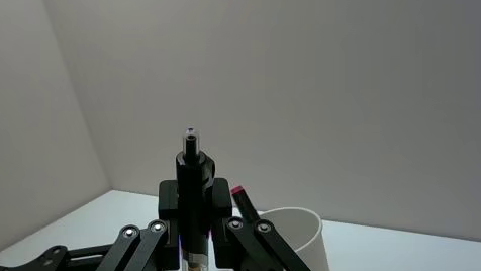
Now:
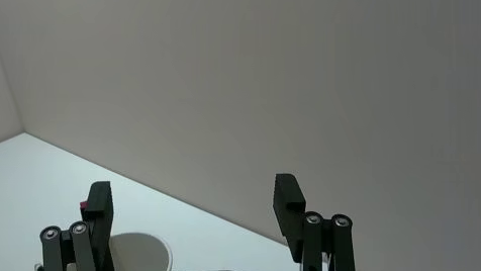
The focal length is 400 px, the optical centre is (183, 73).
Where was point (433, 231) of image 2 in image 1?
out of view
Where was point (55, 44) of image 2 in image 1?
[142, 97]
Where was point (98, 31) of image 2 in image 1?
[186, 76]
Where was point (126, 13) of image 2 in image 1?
[213, 54]
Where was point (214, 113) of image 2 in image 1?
[303, 122]
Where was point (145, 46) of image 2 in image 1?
[232, 78]
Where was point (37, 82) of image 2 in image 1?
[123, 136]
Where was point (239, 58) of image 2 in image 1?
[321, 69]
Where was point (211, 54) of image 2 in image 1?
[295, 71]
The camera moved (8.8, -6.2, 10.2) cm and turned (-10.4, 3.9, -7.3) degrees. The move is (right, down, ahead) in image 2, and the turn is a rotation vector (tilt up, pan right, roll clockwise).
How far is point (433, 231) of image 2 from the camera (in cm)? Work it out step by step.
In image 1: out of view, so can't triangulate
Depth ≈ 32.2 cm
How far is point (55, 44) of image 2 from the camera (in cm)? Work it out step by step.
In image 1: (142, 97)
Lens distortion: small
With the camera's turn undone = (142, 97) rotated by (10.4, -3.9, 7.3) degrees = (116, 17)
Shift in x = 116 - 55 = 61 px
Pixels from centre = 116 - 183 = -67 px
Depth = (focal length * move right - pixels from centre * move ahead) / shift = (400 * 8.8 - (-67) * 10.2) / 61 = (3520 - (-683.4)) / 61 = 4203.4 / 61 = 68.9 cm
